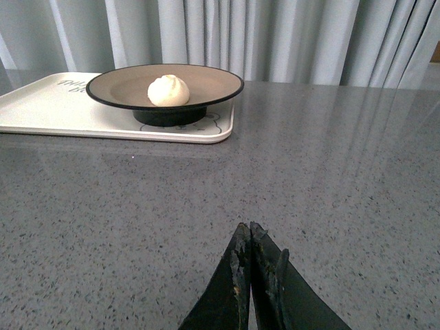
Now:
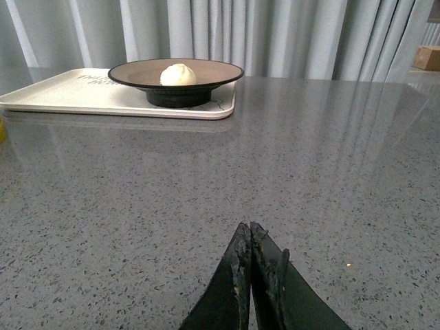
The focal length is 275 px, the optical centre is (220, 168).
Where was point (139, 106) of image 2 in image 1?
[125, 127]
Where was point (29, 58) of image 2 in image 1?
[5, 58]
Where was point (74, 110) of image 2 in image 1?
[48, 132]
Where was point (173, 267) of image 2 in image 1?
out of view
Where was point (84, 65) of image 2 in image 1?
[67, 67]
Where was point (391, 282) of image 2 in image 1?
out of view
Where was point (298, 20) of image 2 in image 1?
[303, 19]
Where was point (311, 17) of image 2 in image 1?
[319, 15]
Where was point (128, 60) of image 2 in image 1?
[115, 63]
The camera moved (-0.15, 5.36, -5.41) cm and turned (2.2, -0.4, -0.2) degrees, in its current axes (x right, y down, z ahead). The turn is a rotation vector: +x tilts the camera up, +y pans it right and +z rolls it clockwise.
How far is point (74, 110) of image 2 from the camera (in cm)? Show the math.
In image 1: (48, 132)
Lens distortion: small
With the camera's turn undone = (48, 132) rotated by (-2.2, 0.4, 0.2) degrees = (51, 142)
Disparity in y = 142 - 110 = 32 px
Pixels from centre = 142 - 168 = -26 px
Depth = (focal length * move down - pixels from centre * move ahead) / disparity = (275 * 5.36 - (-26) * (-5.41)) / 32 = (1474 - 140.66) / 32 = 1333.34 / 32 = 41.7 cm
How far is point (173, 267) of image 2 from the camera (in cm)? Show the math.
In image 1: out of view, so can't triangulate
Depth by eye ≈ 17.5 cm
